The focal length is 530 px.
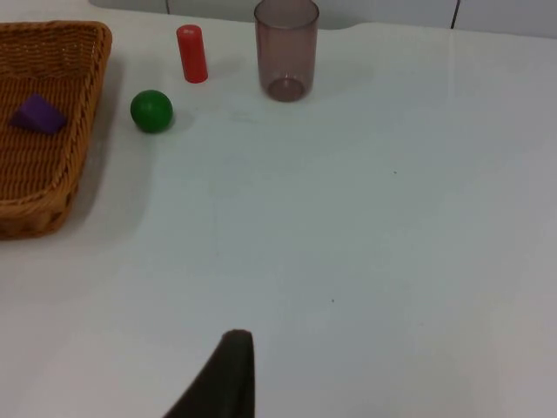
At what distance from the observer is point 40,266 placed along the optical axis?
46.9cm

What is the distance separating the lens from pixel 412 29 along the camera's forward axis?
2.421ft

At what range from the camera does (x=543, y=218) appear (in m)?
0.504

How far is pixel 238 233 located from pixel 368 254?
0.397 ft

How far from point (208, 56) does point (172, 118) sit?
0.134m

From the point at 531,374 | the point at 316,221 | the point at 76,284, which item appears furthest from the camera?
the point at 316,221

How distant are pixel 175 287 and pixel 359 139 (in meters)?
0.264

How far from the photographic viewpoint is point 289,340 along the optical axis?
16.49 inches

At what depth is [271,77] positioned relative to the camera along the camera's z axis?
1.980 ft

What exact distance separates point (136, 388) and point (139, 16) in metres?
0.566

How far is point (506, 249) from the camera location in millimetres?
478

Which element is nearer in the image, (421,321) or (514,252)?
(421,321)

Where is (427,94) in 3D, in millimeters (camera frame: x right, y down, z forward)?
(179, -155, 637)

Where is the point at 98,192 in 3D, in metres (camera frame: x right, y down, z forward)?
(-0.177, -0.031, 0.529)

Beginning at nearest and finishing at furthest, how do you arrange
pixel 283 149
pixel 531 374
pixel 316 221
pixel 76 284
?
pixel 531 374 → pixel 76 284 → pixel 316 221 → pixel 283 149

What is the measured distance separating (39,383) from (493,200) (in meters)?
0.429

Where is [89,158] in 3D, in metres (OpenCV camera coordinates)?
(-0.198, -0.069, 0.562)

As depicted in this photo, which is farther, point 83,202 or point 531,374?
point 83,202

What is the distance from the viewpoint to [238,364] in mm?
97

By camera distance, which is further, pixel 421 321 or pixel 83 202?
pixel 83 202

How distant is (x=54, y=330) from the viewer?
0.427 metres

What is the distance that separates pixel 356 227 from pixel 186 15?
476 mm

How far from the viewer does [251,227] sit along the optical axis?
0.497 m
